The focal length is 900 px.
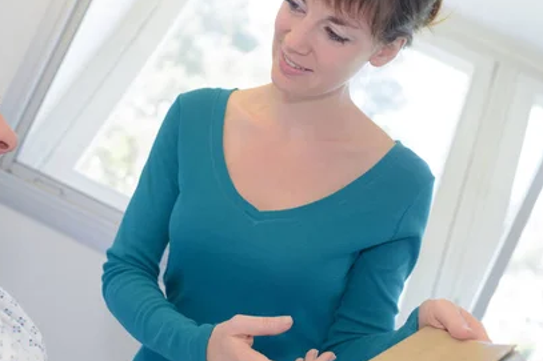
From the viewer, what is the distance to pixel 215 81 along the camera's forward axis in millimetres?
2381

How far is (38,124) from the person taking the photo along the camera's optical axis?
2.25m

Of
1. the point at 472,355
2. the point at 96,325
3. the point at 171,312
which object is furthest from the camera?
the point at 96,325

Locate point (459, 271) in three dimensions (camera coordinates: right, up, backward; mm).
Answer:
(469, -227, -2271)

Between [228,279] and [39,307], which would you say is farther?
[39,307]

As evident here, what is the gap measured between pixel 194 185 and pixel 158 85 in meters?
1.12

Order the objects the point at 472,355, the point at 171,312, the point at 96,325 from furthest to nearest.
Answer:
1. the point at 96,325
2. the point at 171,312
3. the point at 472,355

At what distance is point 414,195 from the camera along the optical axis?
4.32ft

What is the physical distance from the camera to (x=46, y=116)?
2280 millimetres

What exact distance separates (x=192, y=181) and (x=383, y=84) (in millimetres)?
1179

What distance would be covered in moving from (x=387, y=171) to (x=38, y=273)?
3.56ft

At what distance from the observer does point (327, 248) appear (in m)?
1.26

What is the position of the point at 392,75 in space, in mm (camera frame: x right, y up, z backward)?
(319, 277, -2390)

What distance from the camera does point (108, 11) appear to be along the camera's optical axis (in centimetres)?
231

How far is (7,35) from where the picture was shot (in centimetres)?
217

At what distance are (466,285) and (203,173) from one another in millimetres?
1137

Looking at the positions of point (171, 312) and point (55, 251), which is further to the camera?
point (55, 251)

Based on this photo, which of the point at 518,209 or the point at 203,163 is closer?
the point at 203,163

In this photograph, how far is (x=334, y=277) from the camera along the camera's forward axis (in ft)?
4.16

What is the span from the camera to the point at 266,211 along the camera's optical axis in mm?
1281

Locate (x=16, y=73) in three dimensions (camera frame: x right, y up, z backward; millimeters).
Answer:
(-620, 260, -2173)

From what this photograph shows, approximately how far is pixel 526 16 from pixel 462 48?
176 millimetres

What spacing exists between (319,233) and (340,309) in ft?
0.41
